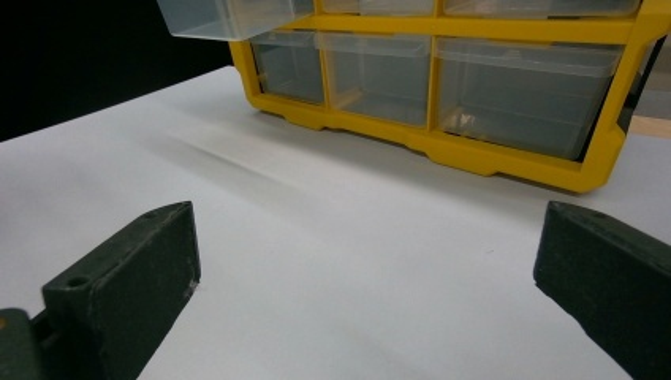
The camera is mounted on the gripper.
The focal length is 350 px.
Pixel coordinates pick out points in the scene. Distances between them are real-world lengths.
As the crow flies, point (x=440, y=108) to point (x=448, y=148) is 35 mm.
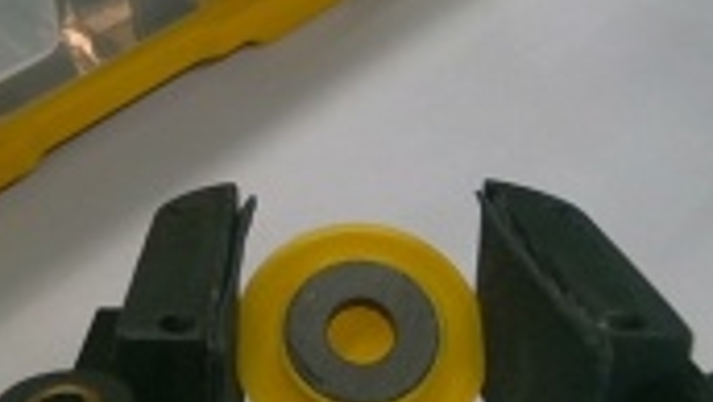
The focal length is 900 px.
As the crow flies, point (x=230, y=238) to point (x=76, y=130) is 258 mm.
